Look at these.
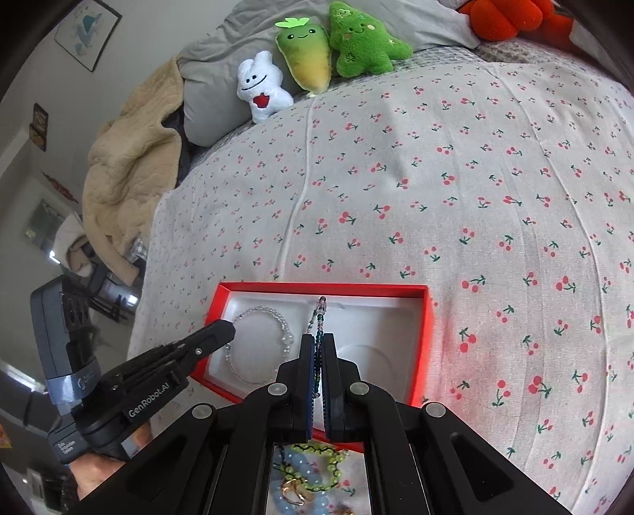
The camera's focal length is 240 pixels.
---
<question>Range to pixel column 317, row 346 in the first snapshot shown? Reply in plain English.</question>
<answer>I'd say 113 mm.</answer>
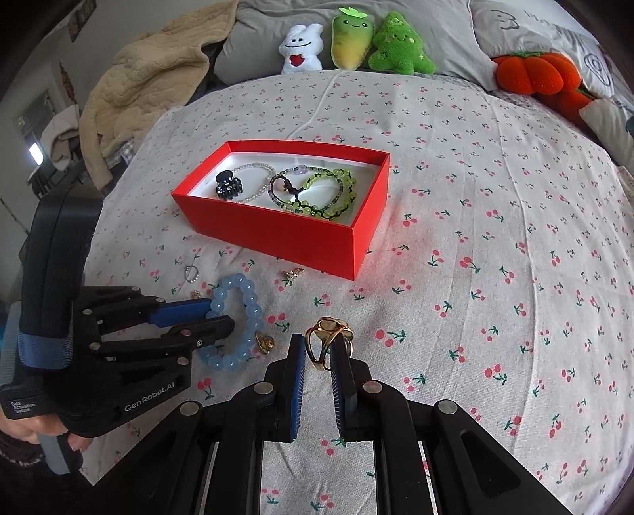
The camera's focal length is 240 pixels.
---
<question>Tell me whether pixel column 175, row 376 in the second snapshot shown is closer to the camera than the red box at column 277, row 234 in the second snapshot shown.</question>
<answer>yes</answer>
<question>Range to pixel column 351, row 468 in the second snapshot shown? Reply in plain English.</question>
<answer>It's 103 mm away.</answer>
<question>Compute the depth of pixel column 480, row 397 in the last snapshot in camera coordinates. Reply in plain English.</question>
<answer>Depth: 115 mm.</answer>
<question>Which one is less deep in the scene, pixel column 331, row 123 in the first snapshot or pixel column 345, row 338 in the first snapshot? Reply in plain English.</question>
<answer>Closer: pixel column 345, row 338 in the first snapshot</answer>
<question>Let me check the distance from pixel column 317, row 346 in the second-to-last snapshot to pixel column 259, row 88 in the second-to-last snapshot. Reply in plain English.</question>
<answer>563 mm</answer>
